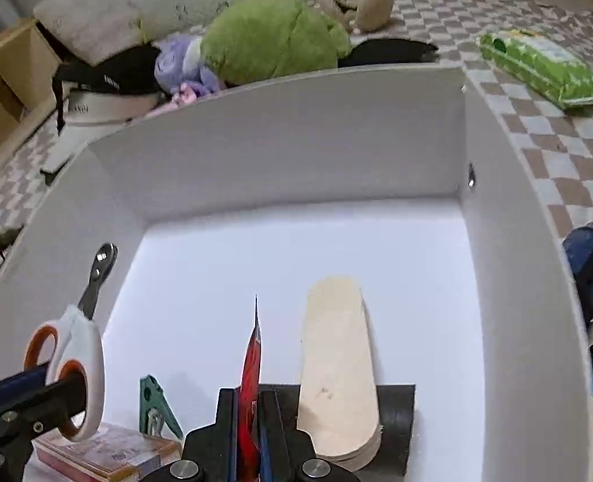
the green clip at pixel (152,403) depth value = 20.6 cm
the pale wooden board at pixel (338,363) depth value = 15.5 cm
the red card box at pixel (107,454) depth value = 14.7 cm
pixel (518,325) depth value = 13.4 cm
